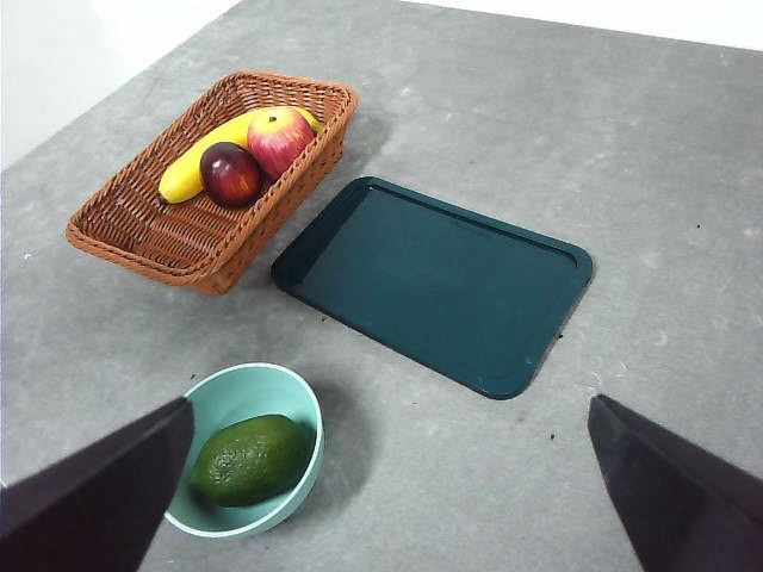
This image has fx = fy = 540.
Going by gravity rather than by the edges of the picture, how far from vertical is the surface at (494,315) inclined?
89 deg

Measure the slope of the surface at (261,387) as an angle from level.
67 deg

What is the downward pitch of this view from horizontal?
51 deg

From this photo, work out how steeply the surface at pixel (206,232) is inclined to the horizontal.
1 deg

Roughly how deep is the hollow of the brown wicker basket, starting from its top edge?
51mm

